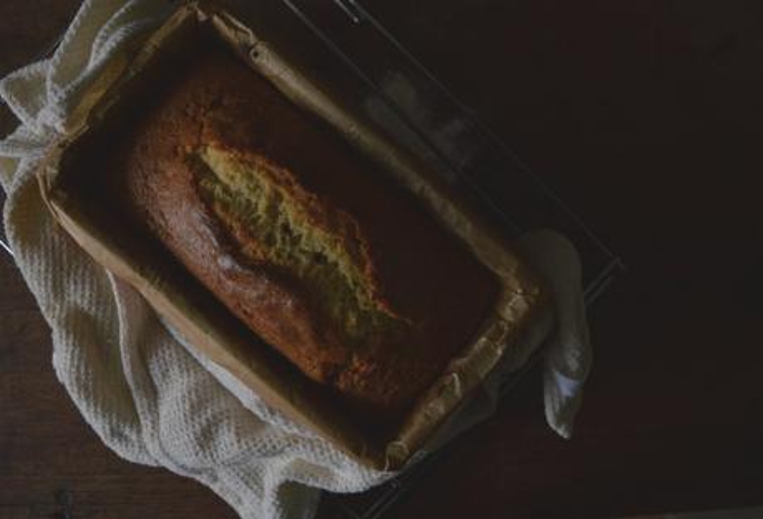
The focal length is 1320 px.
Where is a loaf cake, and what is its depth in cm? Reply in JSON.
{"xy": [302, 234], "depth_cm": 68.0}
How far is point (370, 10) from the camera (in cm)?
79.1
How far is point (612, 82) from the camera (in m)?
0.785
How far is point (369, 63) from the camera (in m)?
0.783
